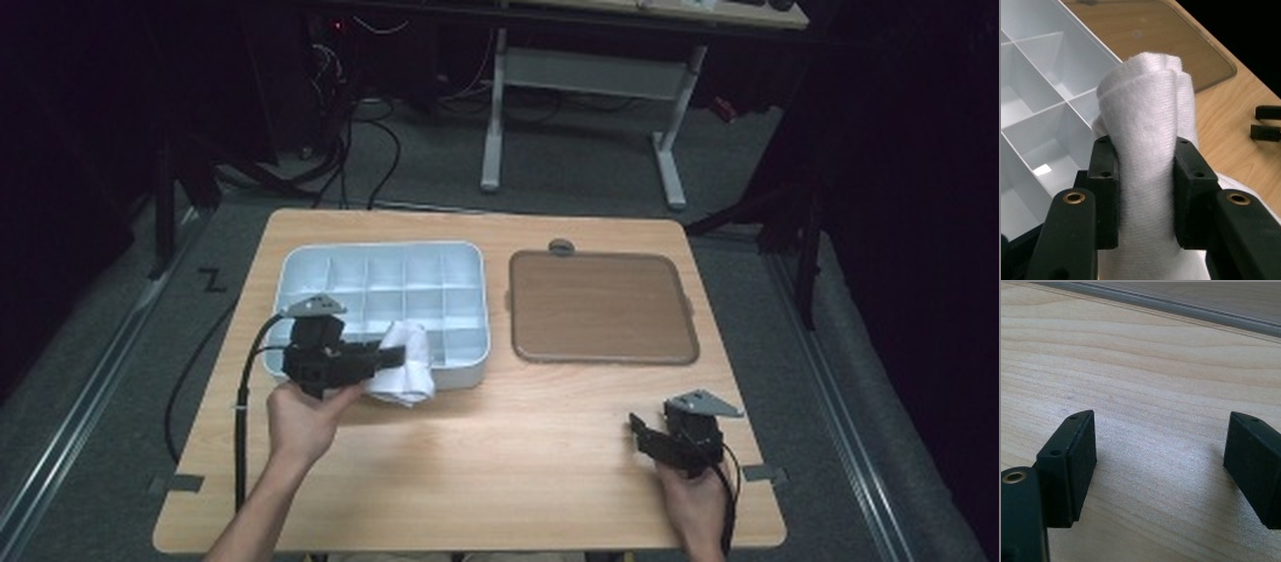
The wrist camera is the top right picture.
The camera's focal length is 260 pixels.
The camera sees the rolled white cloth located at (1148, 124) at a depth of 8.9cm.
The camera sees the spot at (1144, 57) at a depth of 9.2cm.
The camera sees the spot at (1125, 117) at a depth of 9.1cm.
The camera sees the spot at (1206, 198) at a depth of 7.8cm.
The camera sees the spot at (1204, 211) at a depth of 7.9cm.
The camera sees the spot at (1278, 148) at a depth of 49.8cm.
